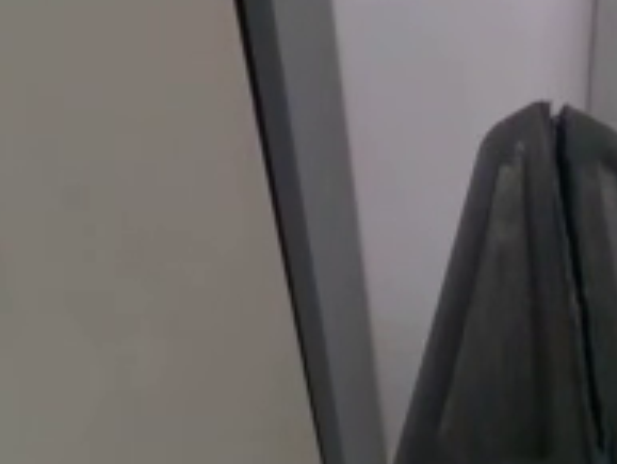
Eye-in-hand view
Relative to the camera, the point at (x=206, y=353) sits at a depth of 47.8 cm.
The point at (x=340, y=59) and the point at (x=78, y=356) differ in depth, and the closer of them is the point at (x=78, y=356).
When the point at (x=116, y=283) and the point at (x=567, y=27) are compared by camera distance, the farther is the point at (x=567, y=27).
